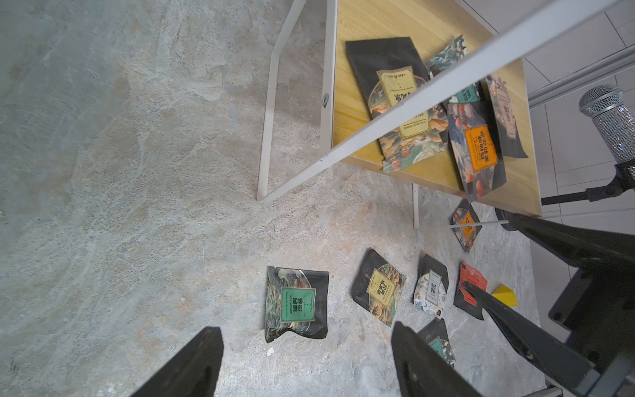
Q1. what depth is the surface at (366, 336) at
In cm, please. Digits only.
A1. 31.2

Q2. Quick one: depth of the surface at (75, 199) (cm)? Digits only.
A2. 19.8

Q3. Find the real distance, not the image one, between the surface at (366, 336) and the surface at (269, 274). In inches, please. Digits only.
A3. 6.6

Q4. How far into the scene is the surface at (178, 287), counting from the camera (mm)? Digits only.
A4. 223

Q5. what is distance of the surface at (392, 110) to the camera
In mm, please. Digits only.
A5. 93

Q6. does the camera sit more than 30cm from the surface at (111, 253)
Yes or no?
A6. no

